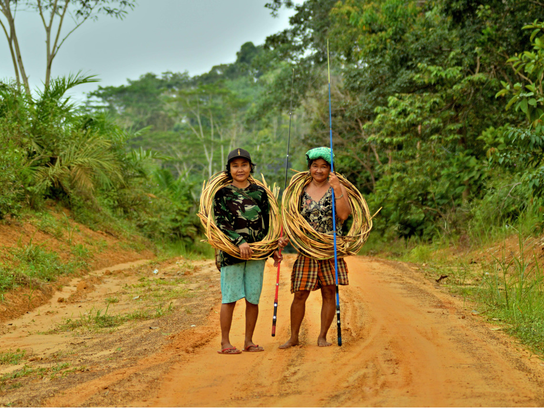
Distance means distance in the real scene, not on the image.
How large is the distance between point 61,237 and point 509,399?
1546 centimetres

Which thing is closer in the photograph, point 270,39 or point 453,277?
point 453,277

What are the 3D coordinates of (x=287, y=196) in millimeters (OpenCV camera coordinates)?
(140, -72, 9618)

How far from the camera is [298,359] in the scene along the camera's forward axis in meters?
8.20

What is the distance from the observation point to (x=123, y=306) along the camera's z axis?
14.2 metres

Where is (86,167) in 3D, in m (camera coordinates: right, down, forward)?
(-4.26, -0.84, 24.12)

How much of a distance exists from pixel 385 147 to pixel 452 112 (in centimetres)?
585

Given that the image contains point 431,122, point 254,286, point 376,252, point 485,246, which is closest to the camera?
point 254,286

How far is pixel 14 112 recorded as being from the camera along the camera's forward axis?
22.2m

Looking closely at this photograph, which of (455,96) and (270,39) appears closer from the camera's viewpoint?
(455,96)

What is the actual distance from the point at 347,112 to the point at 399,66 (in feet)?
20.8

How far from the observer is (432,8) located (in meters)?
26.4

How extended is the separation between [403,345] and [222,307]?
1574mm

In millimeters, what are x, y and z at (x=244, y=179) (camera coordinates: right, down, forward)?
(-237, -214, 9147)

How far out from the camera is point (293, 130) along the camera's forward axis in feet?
244

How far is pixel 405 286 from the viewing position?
14994 millimetres

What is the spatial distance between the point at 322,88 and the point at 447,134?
1792cm

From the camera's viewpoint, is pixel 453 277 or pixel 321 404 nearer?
pixel 321 404

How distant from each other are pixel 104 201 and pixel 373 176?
50.5 feet

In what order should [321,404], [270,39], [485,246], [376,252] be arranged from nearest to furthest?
[321,404]
[485,246]
[376,252]
[270,39]

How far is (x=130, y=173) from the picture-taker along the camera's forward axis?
29.5m

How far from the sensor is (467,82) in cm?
2469

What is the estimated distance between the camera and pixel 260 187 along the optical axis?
9.34m
